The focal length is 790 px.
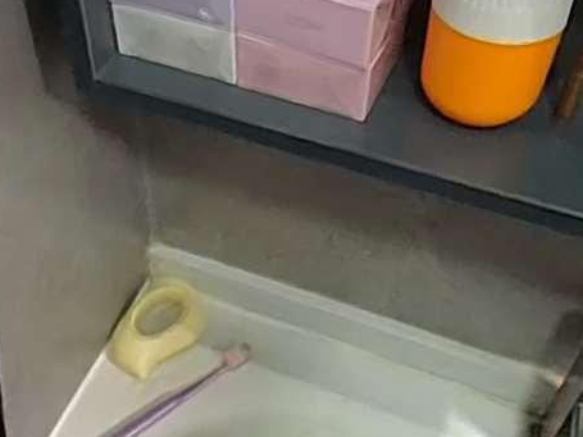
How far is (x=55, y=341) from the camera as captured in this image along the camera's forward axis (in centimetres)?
63.1

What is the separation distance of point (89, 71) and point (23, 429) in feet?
1.088

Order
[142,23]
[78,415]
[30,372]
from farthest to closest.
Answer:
[78,415], [30,372], [142,23]

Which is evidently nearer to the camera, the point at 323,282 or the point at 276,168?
the point at 276,168

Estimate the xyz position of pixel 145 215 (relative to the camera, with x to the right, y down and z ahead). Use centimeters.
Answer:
(-13.5, -0.2, 71.9)

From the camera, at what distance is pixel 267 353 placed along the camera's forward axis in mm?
734

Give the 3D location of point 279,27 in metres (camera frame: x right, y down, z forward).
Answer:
(-0.006, -0.100, 0.414)

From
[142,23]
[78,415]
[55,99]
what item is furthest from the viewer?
[78,415]

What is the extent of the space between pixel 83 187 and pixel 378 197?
226 millimetres

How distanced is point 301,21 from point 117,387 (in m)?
0.423

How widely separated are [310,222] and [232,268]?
126 mm

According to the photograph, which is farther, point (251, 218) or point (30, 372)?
point (251, 218)

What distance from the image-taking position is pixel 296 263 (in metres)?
0.704

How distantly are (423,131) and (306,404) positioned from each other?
13.64 inches

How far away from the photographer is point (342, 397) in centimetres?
71.5

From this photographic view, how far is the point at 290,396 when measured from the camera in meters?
0.716

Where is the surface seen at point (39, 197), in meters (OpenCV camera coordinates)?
(-0.173, -0.014, 0.532)

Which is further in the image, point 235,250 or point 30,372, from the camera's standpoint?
point 235,250

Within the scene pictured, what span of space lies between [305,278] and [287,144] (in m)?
0.274

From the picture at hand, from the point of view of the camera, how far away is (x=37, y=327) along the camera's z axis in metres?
0.593

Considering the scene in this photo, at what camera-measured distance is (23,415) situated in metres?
0.624

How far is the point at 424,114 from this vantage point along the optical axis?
446 mm

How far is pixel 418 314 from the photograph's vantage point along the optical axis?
701 mm
